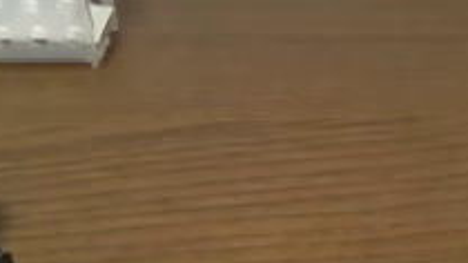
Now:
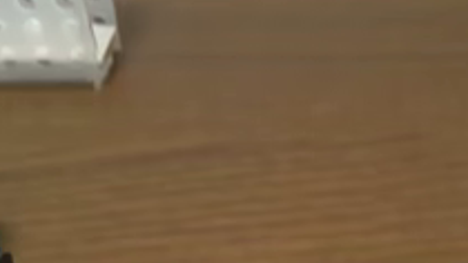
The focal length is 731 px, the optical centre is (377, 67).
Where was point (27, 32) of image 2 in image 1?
[23, 11]
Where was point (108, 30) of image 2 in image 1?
[105, 9]
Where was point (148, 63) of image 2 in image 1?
[145, 43]
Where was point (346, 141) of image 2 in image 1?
[344, 122]
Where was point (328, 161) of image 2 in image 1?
[326, 142]
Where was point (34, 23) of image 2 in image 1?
[30, 2]
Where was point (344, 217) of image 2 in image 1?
[341, 198]
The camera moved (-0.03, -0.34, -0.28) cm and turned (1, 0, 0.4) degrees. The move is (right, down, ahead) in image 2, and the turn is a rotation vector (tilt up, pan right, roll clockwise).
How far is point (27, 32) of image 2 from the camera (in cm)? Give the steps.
Same point in image 1: (23, 11)
Lens distortion: small
Corrected for the turn = (23, 11) rotated by (-1, 0, -0.4) degrees = (23, 26)
Parallax in y = 26 - 32 = -6 px, too small to triangulate
Depth ~ 43.9 cm
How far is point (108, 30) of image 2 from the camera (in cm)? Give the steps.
Same point in image 1: (105, 9)
Lens distortion: small
Corrected for the turn = (105, 9) rotated by (-1, 0, -0.4) degrees = (105, 24)
Parallax in y = 24 - 30 = -6 px, too small to triangulate
Depth ~ 46.9 cm
